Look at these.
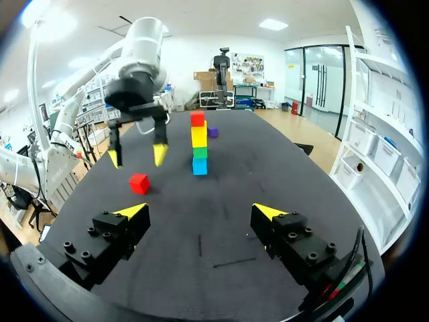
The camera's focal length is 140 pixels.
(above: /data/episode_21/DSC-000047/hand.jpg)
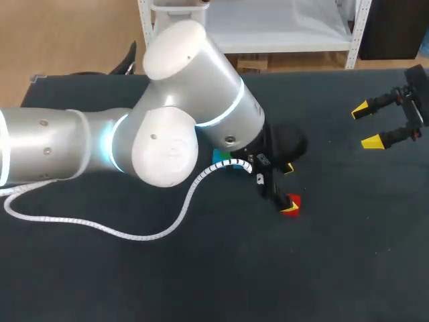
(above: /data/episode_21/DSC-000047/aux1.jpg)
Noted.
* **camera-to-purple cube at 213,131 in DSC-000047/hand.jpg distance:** 47.4 cm
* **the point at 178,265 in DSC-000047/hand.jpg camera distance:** 14.3 cm
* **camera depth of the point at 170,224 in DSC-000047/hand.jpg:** 20.3 cm
